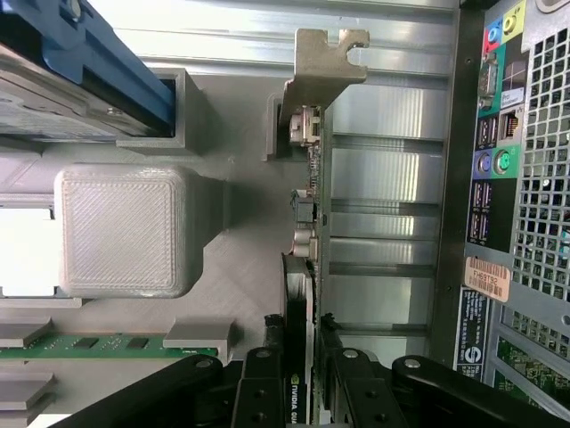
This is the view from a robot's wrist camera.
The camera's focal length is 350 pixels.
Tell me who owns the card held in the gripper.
Can't tell from the photo.

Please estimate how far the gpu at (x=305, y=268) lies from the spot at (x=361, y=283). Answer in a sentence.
Measured point to point, the gpu at (x=305, y=268) and the spot at (x=361, y=283) are 0.090 m apart.

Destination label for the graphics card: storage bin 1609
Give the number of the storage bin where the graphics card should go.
The graphics card should go in storage bin 1609.

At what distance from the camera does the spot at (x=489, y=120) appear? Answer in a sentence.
The z-distance from the camera to the spot at (x=489, y=120) is 0.190 m.

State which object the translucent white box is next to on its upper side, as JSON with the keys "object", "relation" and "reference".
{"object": "translucent white box", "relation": "next to", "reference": "blue-framed metallic unit"}

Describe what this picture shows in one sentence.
A black gripper holds an NVIDIA card with a metal bracket above a grey metal surface, with computer parts on the left and a panel of coloured ports on the right.

